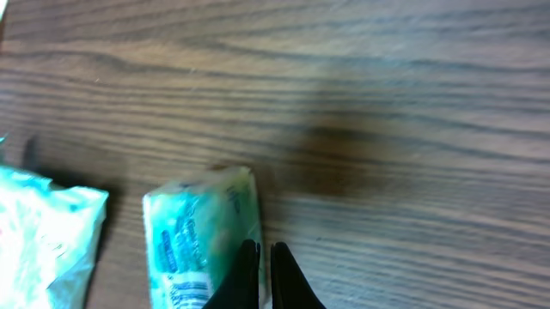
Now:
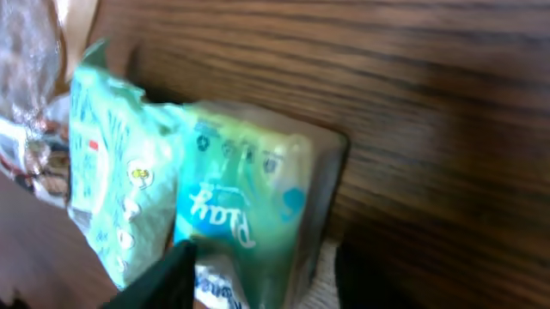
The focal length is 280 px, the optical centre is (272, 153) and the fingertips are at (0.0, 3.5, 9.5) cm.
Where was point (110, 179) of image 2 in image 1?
[19, 258]
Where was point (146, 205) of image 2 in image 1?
[62, 271]
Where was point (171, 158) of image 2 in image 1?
[82, 228]
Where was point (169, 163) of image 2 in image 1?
[80, 232]
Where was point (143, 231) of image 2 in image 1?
[60, 295]
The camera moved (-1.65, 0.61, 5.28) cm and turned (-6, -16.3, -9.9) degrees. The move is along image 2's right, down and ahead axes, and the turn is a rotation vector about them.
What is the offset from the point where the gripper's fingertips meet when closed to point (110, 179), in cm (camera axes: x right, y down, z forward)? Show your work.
Same point in image 1: (19, 258)
Lens distortion: small, but the shift is too small to rely on once the turn is undone
Estimated depth ≈ 13.8 cm
Right of the camera = (x - centre x) · depth / focal length = (110 - 272) · 13.8 / 280 = -8.0 cm
Down from the camera = (y - centre y) · depth / focal length = (179 - 153) · 13.8 / 280 = 1.3 cm
From the fingertips = (right, down, depth) - fingertips = (-8.0, 1.3, 13.8) - (0.0, 3.5, 9.5) = (-8.0, -2.2, 4.3) cm
Between the fingers? no
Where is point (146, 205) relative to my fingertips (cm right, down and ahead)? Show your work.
Same point in image 1: (62, 271)
Lens distortion: small, but the shift is too small to rely on once the turn is undone
Estimated depth ≈ 11.5 cm
Right of the camera = (x - centre x) · depth / focal length = (146 - 272) · 11.5 / 280 = -5.2 cm
Down from the camera = (y - centre y) · depth / focal length = (205 - 153) · 11.5 / 280 = 2.1 cm
From the fingertips = (right, down, depth) - fingertips = (-5.2, 2.1, 11.5) - (0.0, 3.5, 9.5) = (-5.2, -1.4, 2.0) cm
Between the fingers? no
